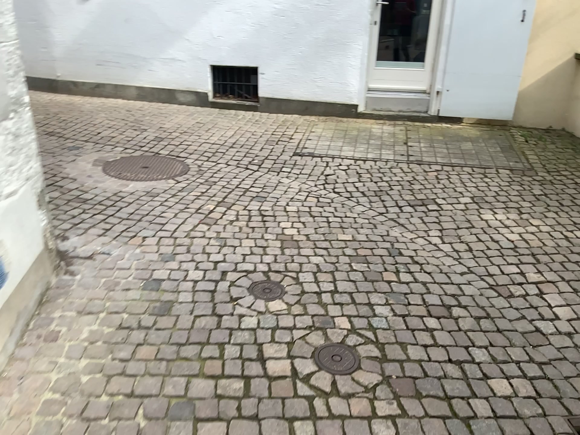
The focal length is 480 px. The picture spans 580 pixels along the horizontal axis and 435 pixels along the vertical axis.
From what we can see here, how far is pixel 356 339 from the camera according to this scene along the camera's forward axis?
2.19 m

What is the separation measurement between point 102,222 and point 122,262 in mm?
591

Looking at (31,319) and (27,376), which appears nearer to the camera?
(27,376)

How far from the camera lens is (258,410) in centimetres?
179

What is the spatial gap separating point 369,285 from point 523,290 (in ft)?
2.79

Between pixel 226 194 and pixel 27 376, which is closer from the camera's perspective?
pixel 27 376

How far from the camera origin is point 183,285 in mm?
2531

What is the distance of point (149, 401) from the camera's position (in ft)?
5.91

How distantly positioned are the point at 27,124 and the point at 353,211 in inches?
86.3

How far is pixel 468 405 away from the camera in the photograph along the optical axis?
73.6 inches

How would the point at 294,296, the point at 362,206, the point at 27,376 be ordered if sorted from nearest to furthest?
the point at 27,376 < the point at 294,296 < the point at 362,206

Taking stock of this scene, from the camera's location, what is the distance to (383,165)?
450 centimetres

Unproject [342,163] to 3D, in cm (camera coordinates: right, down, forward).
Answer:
(54, -52, 456)

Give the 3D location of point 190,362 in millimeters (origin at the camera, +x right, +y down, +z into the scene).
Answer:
(-394, 602, 2006)

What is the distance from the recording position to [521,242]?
3146 mm

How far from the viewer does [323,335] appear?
2213 millimetres

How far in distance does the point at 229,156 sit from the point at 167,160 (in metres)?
0.59

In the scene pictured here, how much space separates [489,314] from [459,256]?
24.0 inches

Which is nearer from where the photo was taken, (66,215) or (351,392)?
(351,392)

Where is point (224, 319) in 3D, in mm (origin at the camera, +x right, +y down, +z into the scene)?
(-288, 482, 2285)

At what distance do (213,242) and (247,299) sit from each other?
65 cm

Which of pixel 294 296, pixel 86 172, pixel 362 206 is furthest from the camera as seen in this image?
pixel 86 172

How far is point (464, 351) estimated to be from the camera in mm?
2162
